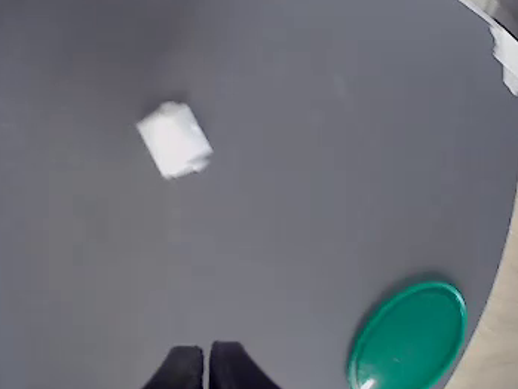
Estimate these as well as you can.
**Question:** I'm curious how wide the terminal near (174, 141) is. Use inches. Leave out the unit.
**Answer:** 0.9

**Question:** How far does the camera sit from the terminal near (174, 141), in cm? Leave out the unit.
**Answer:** 18.4

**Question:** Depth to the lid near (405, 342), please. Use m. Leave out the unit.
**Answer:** 0.180

